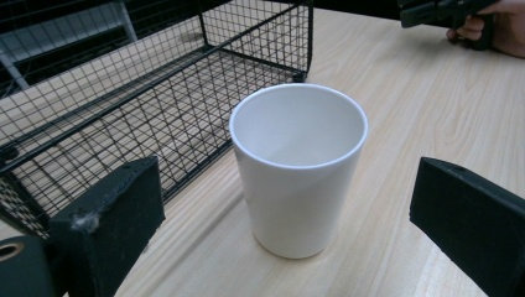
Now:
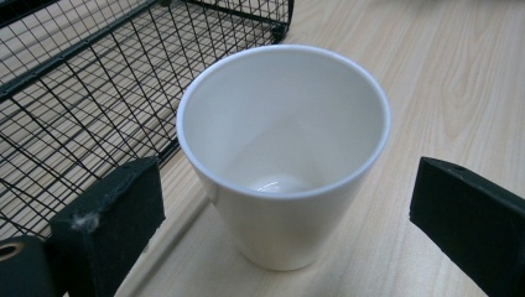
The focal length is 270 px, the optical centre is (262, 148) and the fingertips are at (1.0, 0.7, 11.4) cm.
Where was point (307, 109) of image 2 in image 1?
[315, 131]
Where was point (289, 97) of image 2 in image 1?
[302, 121]
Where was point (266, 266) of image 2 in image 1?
[278, 254]
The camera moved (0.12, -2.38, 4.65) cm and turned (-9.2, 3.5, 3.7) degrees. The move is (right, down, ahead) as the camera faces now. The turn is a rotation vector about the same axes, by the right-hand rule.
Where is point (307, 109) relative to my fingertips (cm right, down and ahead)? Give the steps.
Match in image 1: (315, 131)
Lens distortion: small
Without the rotation = (315, 131) rotated by (9.2, -3.5, -3.7) degrees = (296, 84)
Shift in y = 84 − 109 = -25 px
Pixels from centre = 84 − 148 = -64 px
Depth = (focal length × move down − pixels from centre × move ahead) / shift = (270 × (-2.38) − (-64) × 4.65) / (-25) = (-642.6 − (-297.6)) / (-25) = -345 / (-25) = 13.8 cm
Right of the camera = (x − centre x) × depth / focal length = (307 − 262) × 13.8 / 270 = 2.3 cm
Down from the camera = (y − centre y) × depth / focal length = (109 − 148) × 13.8 / 270 = -2.0 cm
Offset = (right, down, depth) − fingertips = (2.3, -2.0, 13.8) − (1.0, 0.7, 11.4) = (1.3, -2.7, 2.4) cm
Between the fingers? no
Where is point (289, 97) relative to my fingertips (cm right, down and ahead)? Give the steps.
Match in image 1: (302, 121)
Lens distortion: small
Without the rotation = (302, 121) rotated by (9.2, -3.5, -3.7) degrees = (283, 74)
Shift in y = 74 − 97 = -23 px
Pixels from centre = 74 − 148 = -74 px
Depth = (focal length × move down − pixels from centre × move ahead) / shift = (270 × (-2.38) − (-74) × 4.65) / (-23) = (-642.6 − (-344.1)) / (-23) = -298.5 / (-23) = 13.0 cm
Right of the camera = (x − centre x) × depth / focal length = (289 − 262) × 13.0 / 270 = 1.3 cm
Down from the camera = (y − centre y) × depth / focal length = (97 − 148) × 13.0 / 270 = -2.5 cm
Offset = (right, down, depth) − fingertips = (1.3, -2.5, 13.0) − (1.0, 0.7, 11.4) = (0.3, -3.2, 1.6) cm
Between the fingers? no
